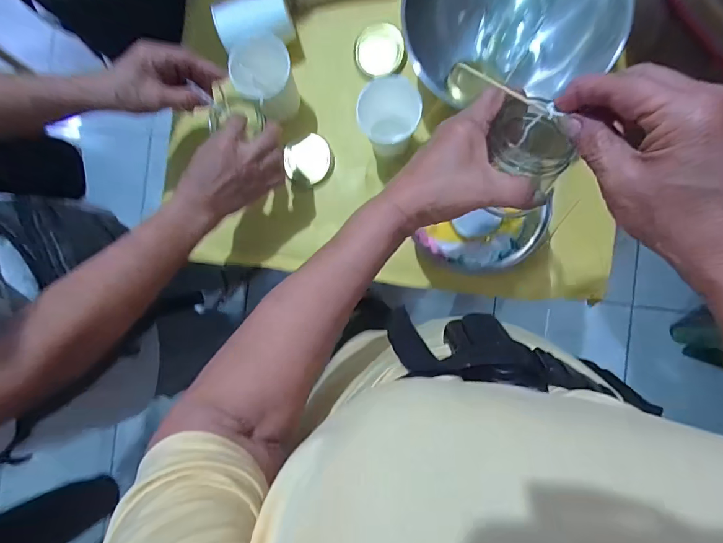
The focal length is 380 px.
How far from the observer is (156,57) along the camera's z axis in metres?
0.40

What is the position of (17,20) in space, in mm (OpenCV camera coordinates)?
(-1012, -737, 1167)

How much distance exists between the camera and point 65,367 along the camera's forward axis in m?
0.33

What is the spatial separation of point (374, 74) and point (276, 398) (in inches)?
17.12

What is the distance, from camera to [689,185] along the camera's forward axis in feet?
0.64

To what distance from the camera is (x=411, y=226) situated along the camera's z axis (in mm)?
304

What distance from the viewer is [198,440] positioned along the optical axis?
0.23 m

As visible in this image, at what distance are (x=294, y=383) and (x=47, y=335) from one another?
0.20m

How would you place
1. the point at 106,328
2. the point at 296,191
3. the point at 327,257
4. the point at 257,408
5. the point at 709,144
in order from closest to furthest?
the point at 709,144
the point at 257,408
the point at 327,257
the point at 106,328
the point at 296,191

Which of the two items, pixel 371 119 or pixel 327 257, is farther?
pixel 371 119

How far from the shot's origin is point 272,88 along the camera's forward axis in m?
0.46

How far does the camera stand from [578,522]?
0.14 m

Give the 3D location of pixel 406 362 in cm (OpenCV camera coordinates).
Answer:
(3.4, 7.0, 29.0)

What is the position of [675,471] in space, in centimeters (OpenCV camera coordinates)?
(13.9, 8.8, 16.4)

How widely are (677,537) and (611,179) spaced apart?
17.9 cm

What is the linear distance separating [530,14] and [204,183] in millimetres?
412

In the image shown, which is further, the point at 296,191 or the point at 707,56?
the point at 296,191

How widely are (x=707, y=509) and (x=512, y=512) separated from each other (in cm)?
8.0

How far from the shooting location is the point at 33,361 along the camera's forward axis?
29.9cm

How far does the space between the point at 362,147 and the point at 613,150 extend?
0.34 meters

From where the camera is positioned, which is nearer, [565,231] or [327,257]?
[327,257]

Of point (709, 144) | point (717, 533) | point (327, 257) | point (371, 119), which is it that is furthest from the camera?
point (371, 119)

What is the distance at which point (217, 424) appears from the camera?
24.8 centimetres
